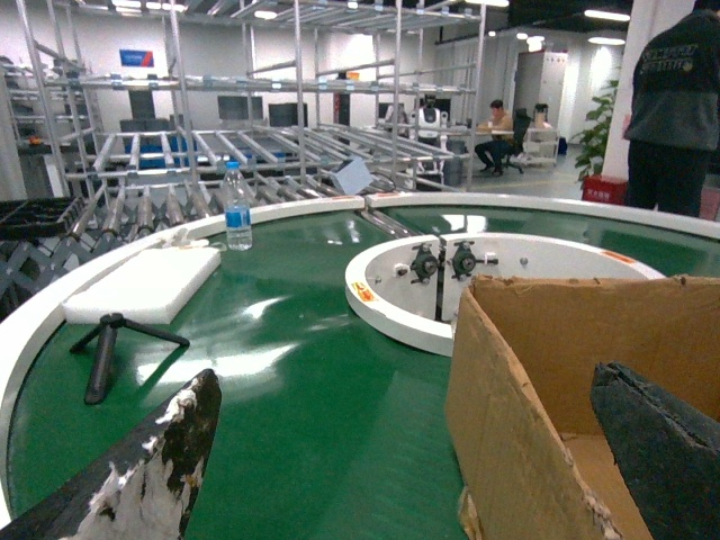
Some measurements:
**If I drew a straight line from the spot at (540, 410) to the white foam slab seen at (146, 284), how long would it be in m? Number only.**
0.796

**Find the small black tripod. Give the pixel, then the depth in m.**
(108, 350), 0.628 m

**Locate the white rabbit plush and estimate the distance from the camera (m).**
not in the image

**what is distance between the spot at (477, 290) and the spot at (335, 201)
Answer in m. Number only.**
1.143

